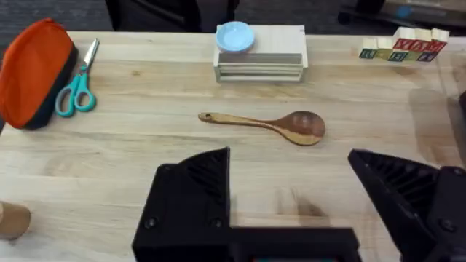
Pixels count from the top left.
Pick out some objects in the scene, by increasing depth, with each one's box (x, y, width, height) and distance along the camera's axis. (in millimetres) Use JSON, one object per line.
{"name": "wooden spoon", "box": [198, 111, 127, 35], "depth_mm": 498}
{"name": "wooden letter block", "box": [424, 28, 25, 25], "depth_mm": 518}
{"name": "wooden letter block", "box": [410, 28, 22, 24], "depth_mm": 520}
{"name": "wooden letter block", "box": [392, 27, 24, 24], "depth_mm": 522}
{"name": "white wooden box", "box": [213, 25, 95, 57], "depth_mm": 529}
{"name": "orange pouch", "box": [0, 18, 78, 112], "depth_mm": 533}
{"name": "light blue bowl", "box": [216, 21, 38, 31], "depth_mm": 536}
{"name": "wooden letter block", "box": [417, 52, 21, 10], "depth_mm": 553}
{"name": "wooden letter block", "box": [359, 38, 19, 21], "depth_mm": 555}
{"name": "wooden letter block", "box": [403, 51, 19, 10], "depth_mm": 556}
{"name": "wooden letter block", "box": [388, 50, 20, 12], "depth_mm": 556}
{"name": "wooden letter block", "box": [375, 37, 18, 23], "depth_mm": 556}
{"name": "teal scissors", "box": [55, 39, 44, 78], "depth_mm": 563}

